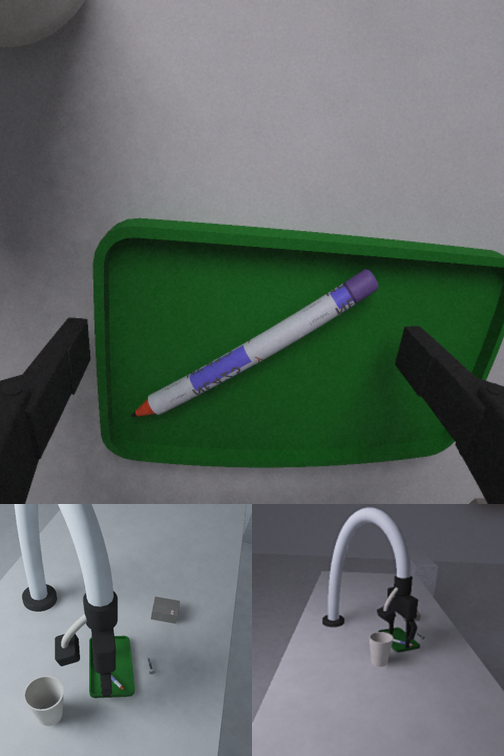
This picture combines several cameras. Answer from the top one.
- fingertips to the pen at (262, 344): 8 mm.
